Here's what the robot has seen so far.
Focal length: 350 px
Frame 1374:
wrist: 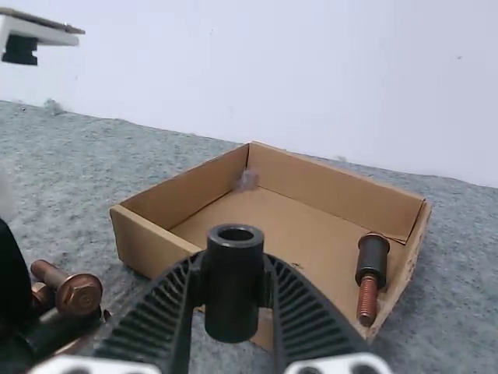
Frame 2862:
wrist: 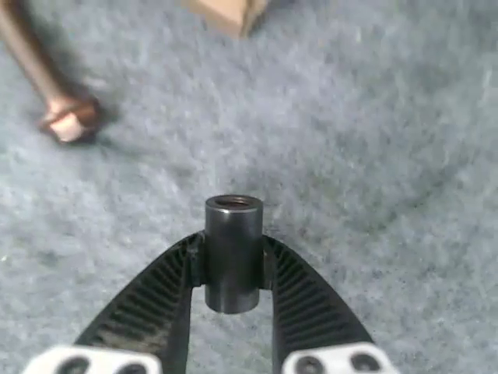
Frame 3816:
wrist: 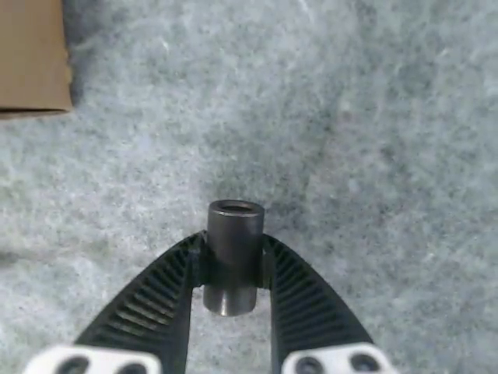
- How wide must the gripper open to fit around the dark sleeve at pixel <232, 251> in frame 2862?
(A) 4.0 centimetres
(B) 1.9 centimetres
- (B) 1.9 centimetres
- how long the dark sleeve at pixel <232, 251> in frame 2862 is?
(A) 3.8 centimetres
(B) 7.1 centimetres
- (A) 3.8 centimetres
